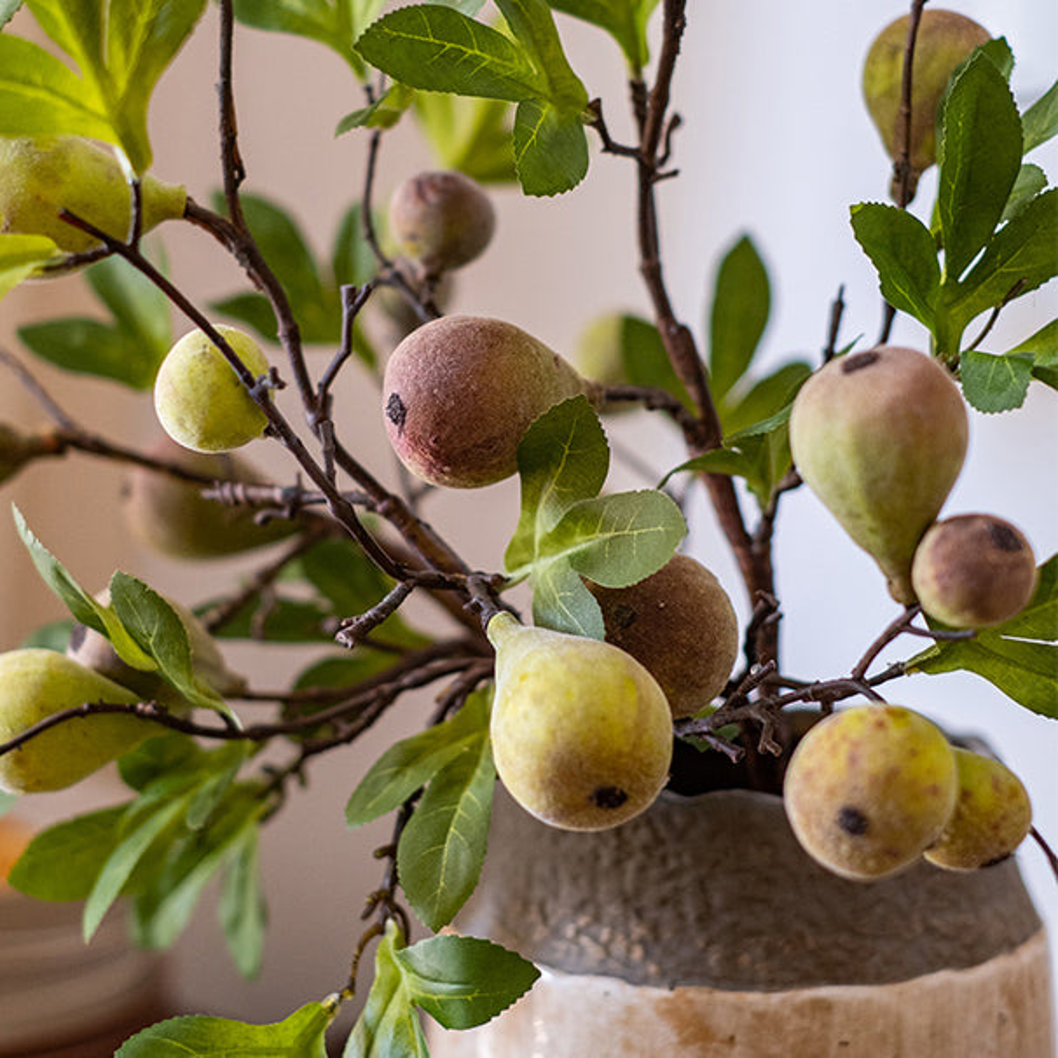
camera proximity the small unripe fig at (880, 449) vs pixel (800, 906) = small unripe fig at (880, 449)
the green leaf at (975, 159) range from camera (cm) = 45.8
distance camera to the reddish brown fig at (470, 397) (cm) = 45.1
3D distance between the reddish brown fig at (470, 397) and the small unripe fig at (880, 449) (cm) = 10.4
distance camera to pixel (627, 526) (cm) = 44.4
